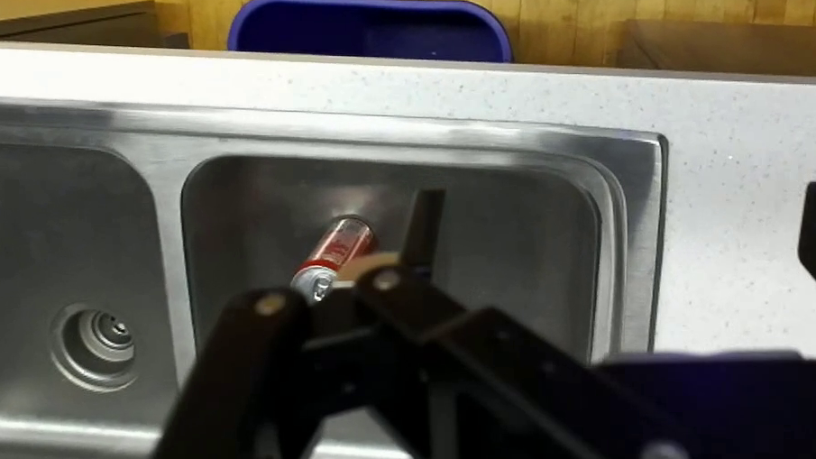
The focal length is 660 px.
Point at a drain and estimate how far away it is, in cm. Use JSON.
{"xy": [92, 340], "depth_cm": 73.6}
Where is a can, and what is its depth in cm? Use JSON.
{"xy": [348, 239], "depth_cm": 68.2}
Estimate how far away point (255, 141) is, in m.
0.536
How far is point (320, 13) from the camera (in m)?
1.006
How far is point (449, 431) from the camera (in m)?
0.101
